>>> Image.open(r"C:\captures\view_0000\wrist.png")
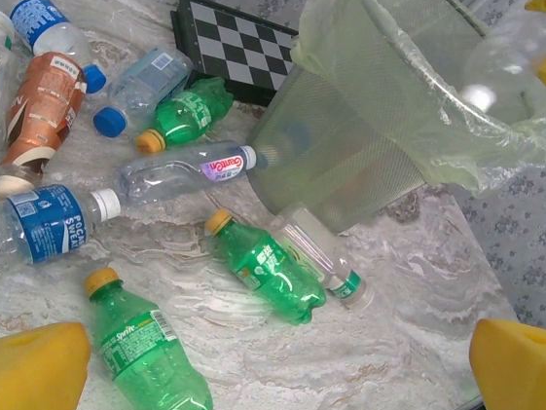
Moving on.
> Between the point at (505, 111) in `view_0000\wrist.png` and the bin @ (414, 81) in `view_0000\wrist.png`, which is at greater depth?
the point at (505, 111) in `view_0000\wrist.png`
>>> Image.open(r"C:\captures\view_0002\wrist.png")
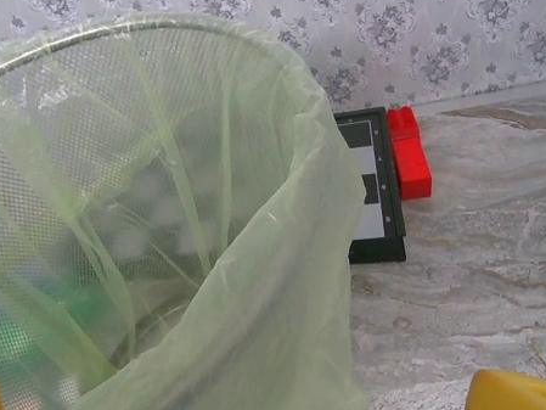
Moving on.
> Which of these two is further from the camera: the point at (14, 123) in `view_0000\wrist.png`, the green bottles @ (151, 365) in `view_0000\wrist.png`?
the point at (14, 123) in `view_0000\wrist.png`
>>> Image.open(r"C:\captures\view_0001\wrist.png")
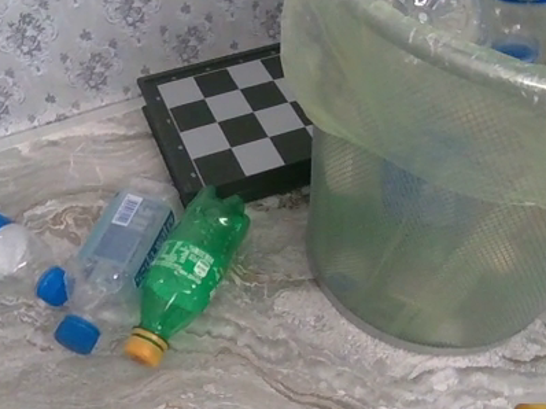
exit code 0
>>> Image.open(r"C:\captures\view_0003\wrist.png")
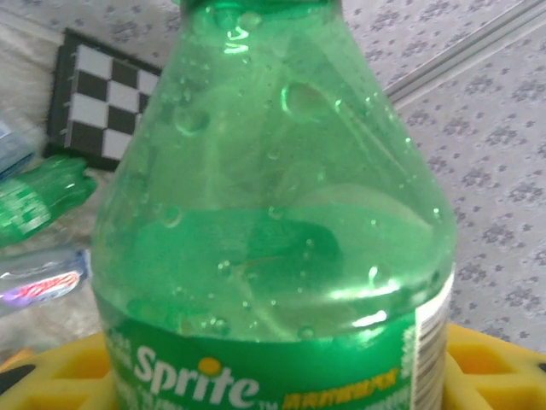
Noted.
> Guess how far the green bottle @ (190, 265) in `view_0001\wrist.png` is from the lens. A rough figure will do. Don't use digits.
forty-two centimetres
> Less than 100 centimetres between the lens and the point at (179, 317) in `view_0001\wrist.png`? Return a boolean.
true
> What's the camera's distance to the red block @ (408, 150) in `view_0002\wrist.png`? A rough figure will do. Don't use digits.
fifty-one centimetres
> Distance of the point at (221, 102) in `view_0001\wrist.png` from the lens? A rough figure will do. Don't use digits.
fifty-seven centimetres
